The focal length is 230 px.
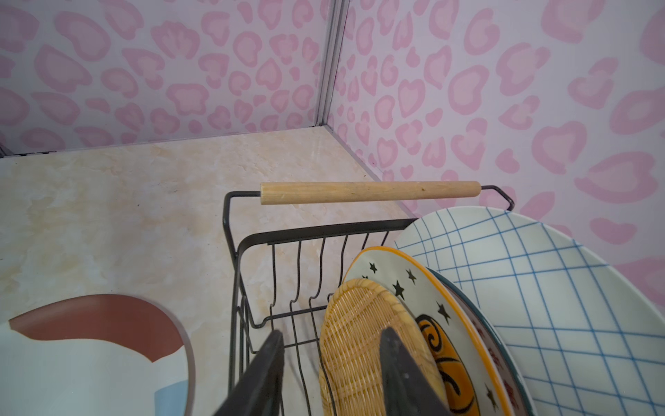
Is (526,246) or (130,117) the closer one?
(526,246)

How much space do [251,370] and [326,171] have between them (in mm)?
521

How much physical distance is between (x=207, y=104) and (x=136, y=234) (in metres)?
0.376

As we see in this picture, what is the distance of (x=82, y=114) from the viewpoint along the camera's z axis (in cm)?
49.6

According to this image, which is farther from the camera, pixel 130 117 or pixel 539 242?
pixel 130 117

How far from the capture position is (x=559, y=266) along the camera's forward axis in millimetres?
159

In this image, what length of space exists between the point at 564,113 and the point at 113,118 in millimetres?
836

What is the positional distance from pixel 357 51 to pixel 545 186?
497 mm

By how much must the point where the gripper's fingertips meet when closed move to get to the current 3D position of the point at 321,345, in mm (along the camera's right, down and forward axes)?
(-10, 105, 192)

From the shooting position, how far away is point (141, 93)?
52.3 centimetres

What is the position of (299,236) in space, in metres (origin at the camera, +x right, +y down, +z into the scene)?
(-0.031, 0.025, 0.233)

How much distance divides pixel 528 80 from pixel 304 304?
0.445 meters

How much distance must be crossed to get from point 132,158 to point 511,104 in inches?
27.21

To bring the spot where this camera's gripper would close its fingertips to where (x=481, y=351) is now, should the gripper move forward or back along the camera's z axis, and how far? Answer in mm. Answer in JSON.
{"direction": "forward", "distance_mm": 28}

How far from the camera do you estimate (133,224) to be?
0.376m

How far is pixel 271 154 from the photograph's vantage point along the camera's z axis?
0.578 metres

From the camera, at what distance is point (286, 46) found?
0.610 meters

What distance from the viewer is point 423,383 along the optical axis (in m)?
0.064

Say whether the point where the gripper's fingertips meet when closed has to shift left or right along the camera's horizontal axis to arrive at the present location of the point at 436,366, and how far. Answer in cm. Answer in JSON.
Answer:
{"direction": "right", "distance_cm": 7.1}

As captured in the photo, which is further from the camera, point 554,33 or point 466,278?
point 554,33

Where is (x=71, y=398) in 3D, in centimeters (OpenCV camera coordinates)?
(-26.0, 17.7, 23.3)

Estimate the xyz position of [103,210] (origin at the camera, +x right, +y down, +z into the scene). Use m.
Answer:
(-0.372, 0.002, 0.382)

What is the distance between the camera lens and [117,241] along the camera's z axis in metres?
0.352

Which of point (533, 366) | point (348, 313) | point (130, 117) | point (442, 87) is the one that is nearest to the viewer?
point (533, 366)

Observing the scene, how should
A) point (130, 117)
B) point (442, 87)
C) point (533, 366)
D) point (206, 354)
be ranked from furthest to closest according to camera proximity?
point (130, 117), point (442, 87), point (206, 354), point (533, 366)

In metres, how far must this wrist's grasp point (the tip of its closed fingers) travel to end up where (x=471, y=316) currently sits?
0.123

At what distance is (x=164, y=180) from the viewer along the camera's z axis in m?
0.451
